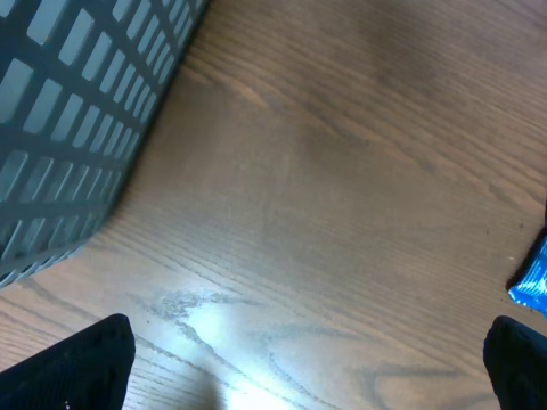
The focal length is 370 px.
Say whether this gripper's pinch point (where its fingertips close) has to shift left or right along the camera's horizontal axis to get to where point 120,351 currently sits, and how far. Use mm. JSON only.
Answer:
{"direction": "left", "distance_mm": 48}

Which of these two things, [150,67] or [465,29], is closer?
[150,67]

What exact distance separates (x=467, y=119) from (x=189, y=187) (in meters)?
0.29

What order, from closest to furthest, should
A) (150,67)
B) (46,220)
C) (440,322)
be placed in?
(46,220) → (150,67) → (440,322)

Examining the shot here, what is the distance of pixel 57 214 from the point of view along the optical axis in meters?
0.24

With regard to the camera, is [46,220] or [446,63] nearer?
[46,220]

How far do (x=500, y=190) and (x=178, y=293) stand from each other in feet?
1.13

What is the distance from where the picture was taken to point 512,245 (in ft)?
1.20

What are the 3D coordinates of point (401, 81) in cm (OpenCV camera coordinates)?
(13.2, -12.7, 36.9)

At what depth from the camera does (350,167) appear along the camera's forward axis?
0.37 meters

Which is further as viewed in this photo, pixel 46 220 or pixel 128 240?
pixel 128 240

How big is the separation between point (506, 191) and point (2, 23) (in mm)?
413

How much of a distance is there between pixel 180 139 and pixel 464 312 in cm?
33.6

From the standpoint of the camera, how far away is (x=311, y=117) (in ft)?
1.21

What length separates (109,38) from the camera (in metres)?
0.21

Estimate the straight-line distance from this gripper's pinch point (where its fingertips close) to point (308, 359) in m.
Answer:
0.30

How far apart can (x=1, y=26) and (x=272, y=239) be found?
264 mm

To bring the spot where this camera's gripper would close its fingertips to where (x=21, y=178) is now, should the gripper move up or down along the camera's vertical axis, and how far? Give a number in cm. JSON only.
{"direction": "up", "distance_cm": 4.7}

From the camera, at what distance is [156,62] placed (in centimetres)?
28.6

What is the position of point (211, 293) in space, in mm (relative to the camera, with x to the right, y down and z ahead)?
(-59, 86, 366)

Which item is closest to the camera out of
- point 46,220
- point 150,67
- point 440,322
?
point 46,220

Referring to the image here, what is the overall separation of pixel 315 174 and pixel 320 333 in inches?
6.22

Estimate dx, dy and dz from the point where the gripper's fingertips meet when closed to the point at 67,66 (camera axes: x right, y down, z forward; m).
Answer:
(-0.105, -0.100, 0.090)

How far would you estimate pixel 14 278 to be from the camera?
238 millimetres

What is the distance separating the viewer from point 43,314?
1.204 ft

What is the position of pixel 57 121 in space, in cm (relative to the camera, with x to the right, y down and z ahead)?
(-10.8, -4.2, 19.6)

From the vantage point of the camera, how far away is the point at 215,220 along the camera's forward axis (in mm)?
367
